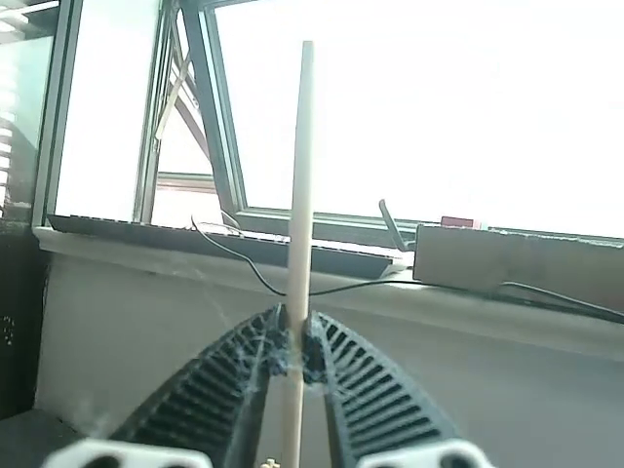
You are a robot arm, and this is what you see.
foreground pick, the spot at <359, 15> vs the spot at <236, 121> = The spot at <359, 15>.
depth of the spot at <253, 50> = 818 millimeters.
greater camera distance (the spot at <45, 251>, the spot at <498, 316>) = The spot at <45, 251>.
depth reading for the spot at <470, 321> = 358 millimeters.
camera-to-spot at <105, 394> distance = 582 millimeters.
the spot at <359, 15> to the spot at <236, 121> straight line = 323 millimeters.
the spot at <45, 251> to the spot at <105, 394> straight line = 218 millimeters.
